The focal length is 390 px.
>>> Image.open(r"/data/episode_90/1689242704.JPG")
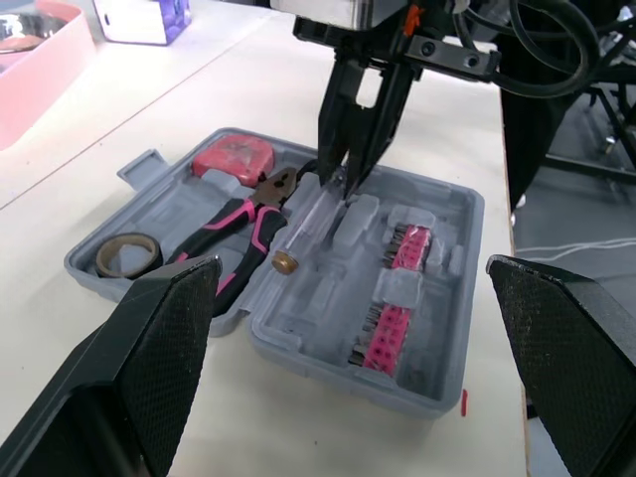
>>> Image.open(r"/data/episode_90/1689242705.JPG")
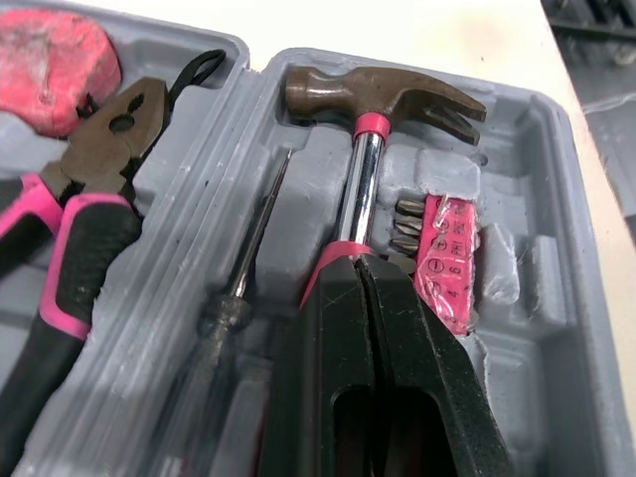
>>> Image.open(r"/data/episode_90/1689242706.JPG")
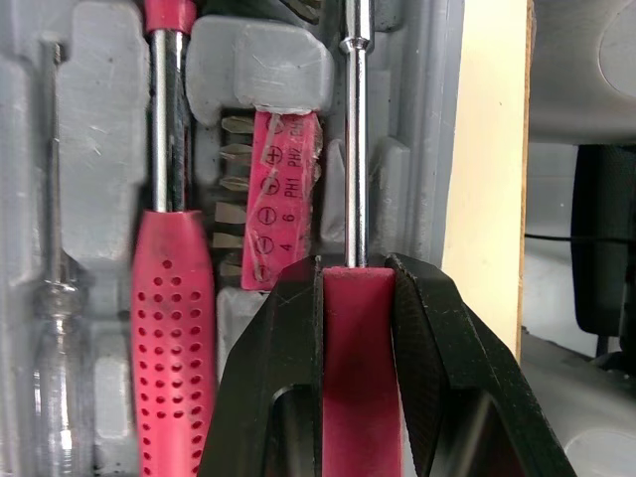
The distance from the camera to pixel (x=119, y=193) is 0.100 meters.
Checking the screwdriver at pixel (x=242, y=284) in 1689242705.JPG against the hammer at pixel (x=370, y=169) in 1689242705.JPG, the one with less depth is the screwdriver.
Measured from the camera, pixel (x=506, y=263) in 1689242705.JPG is 0.120 meters away.
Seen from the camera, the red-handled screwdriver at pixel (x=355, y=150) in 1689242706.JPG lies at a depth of 0.101 meters.
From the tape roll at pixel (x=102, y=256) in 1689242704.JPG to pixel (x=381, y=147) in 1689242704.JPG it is 0.189 meters.
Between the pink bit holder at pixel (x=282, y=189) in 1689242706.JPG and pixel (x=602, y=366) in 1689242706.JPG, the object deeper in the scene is pixel (x=602, y=366) in 1689242706.JPG.
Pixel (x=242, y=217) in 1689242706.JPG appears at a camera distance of 0.106 meters.
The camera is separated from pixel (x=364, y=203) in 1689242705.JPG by 0.127 meters.
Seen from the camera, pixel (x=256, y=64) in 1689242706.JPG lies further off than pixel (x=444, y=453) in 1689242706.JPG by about 0.034 meters.
